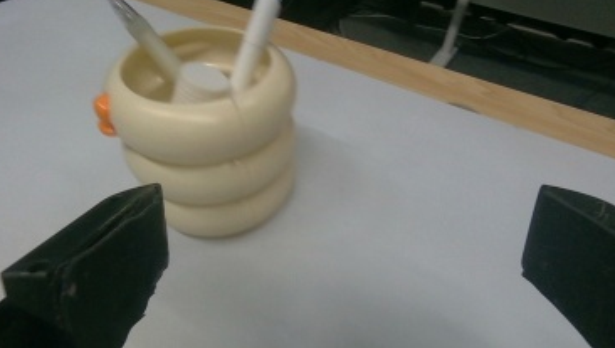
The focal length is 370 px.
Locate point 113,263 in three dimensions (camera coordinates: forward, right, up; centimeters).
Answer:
(6.5, -3.5, -1.6)

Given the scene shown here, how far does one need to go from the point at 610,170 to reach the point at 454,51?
1510 mm

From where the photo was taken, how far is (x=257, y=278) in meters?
0.21

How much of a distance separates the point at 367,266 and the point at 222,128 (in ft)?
0.40

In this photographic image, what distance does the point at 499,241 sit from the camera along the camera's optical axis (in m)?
0.24

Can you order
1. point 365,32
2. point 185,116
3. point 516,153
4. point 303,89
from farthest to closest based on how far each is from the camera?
point 365,32
point 303,89
point 516,153
point 185,116

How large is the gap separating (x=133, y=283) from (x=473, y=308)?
195 millimetres

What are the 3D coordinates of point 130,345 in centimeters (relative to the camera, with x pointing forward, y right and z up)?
(18.7, -9.2, -8.9)

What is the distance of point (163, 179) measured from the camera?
188 mm

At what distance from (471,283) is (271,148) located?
143mm

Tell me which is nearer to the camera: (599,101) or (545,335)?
(545,335)

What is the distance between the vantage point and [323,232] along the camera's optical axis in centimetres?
23.8

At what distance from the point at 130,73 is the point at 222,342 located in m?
0.15

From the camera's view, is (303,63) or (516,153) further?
(303,63)

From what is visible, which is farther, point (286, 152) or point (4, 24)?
point (4, 24)

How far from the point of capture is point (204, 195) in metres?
0.20

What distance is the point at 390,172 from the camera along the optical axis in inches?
10.95

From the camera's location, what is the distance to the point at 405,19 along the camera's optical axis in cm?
183.3

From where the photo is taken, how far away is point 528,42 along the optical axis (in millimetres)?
1778

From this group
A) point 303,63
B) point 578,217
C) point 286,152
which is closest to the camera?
point 578,217

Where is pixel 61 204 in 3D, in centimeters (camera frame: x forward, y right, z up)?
(24.7, -16.8, -2.1)

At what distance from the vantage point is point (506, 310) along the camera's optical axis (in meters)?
0.21

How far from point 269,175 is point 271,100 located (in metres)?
0.05
